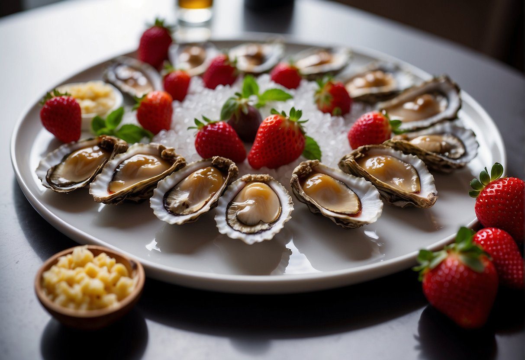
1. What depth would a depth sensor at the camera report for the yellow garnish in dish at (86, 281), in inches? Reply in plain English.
The distance from the camera to the yellow garnish in dish at (86, 281) comes out to 18.4 inches.
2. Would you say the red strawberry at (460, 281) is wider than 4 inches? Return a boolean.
False
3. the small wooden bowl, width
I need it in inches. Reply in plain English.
Measured across, the small wooden bowl comes to 2.5 inches.
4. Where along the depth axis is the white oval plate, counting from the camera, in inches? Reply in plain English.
The white oval plate lies at roughly 21.0 inches from the camera.
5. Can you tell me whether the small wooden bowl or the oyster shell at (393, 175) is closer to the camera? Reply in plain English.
In this photo, of the small wooden bowl and the oyster shell at (393, 175), the one closer to the camera is the small wooden bowl.
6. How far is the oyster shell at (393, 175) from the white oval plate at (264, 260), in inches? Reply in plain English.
The oyster shell at (393, 175) and the white oval plate at (264, 260) sit about 5.4 inches from each other.
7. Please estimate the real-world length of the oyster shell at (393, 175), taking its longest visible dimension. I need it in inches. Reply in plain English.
Based on the photo, the length of the oyster shell at (393, 175) is estimated at 3.1 inches.
